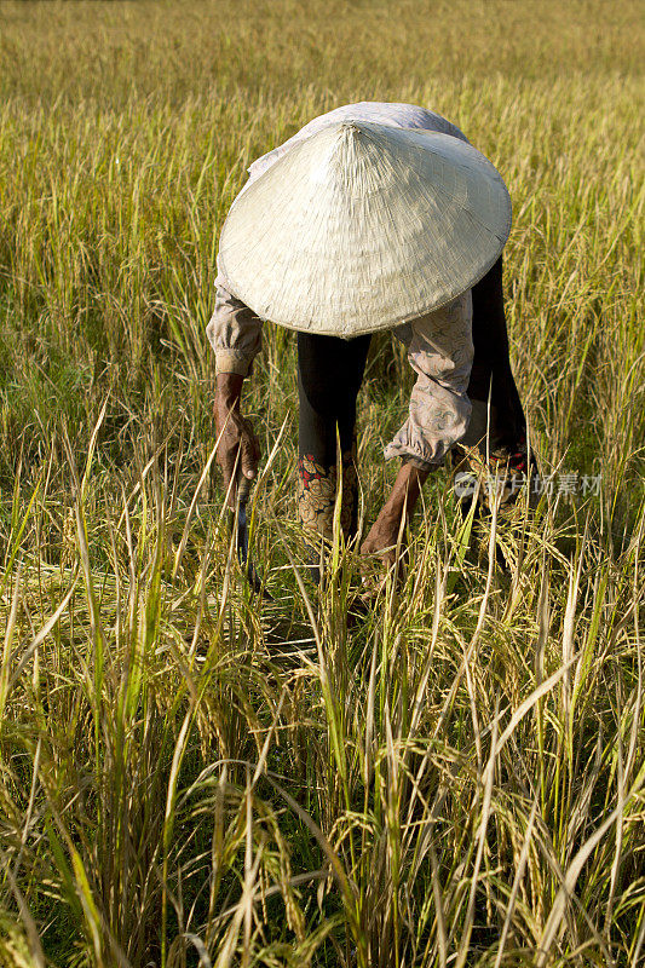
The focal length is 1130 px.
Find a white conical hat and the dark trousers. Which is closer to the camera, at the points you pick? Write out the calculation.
White conical hat: at (364, 228), depth ≈ 151.5 cm
Dark trousers: at (349, 366), depth ≈ 194.7 cm
Depths: 151.5 < 194.7
Closer to the camera: white conical hat
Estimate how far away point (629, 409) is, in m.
2.297
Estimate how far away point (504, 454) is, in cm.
209.6
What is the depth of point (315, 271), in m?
1.518
